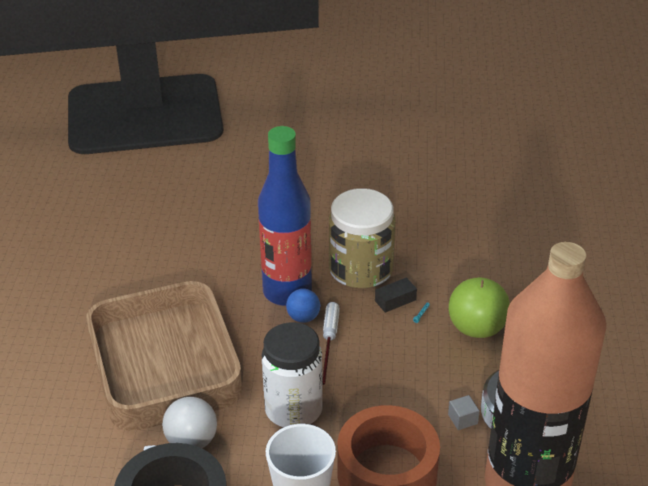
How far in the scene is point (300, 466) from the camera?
1147 mm

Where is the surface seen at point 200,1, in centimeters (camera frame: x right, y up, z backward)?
(-16.9, 33.1, -156.9)

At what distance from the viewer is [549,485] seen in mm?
1115

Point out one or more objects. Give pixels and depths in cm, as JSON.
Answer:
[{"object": "bottle", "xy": [546, 376], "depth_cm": 101.3}, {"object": "monitor", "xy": [134, 36], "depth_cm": 158.8}]

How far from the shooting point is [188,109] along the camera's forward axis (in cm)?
167.1

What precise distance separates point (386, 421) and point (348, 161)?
50.2 centimetres

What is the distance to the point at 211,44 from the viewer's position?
1.83 m

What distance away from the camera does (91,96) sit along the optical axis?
1.70 metres

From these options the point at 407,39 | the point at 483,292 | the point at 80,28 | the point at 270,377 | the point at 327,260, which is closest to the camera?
the point at 270,377

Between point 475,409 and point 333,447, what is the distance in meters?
0.20

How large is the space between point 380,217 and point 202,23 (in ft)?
1.44

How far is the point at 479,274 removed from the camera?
1.42 m

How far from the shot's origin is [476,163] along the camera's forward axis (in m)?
1.59

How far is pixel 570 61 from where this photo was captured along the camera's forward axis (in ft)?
5.85

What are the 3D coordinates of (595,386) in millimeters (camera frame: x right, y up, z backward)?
(302, -160, -1274)

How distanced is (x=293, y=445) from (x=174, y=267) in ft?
1.24

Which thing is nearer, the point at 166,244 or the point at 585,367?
the point at 585,367
